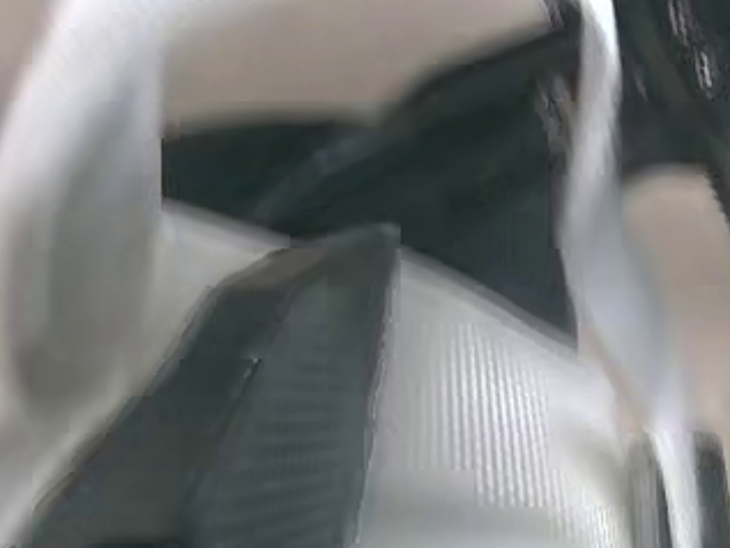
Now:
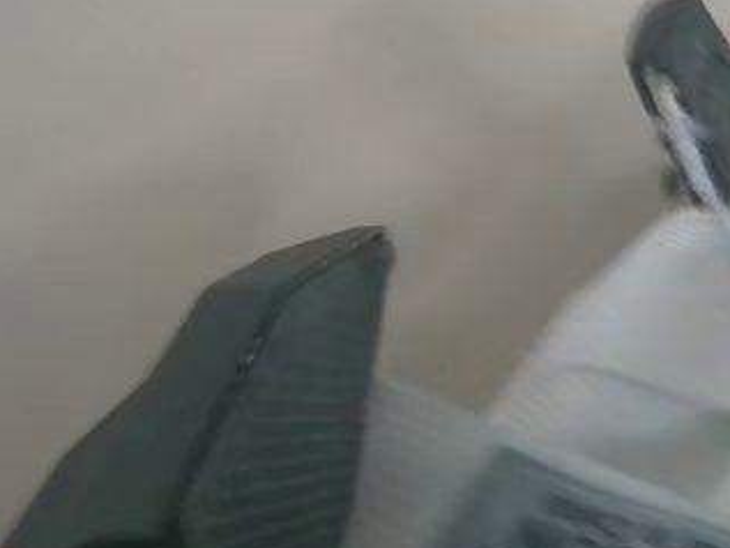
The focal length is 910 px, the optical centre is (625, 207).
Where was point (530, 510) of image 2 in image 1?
out of view
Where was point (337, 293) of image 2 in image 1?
on the gripper
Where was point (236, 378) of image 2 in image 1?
on the gripper
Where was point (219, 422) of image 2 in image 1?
on the gripper
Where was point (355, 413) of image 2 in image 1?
on the gripper
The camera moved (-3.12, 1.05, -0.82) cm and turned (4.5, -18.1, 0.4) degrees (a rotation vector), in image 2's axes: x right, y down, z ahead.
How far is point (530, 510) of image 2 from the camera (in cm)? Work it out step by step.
In image 1: out of view, so can't triangulate
Estimated depth ≈ 8.1 cm
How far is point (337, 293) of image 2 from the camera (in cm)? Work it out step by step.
In image 1: it moves with the camera, so can't triangulate
Estimated depth ≈ 8.0 cm
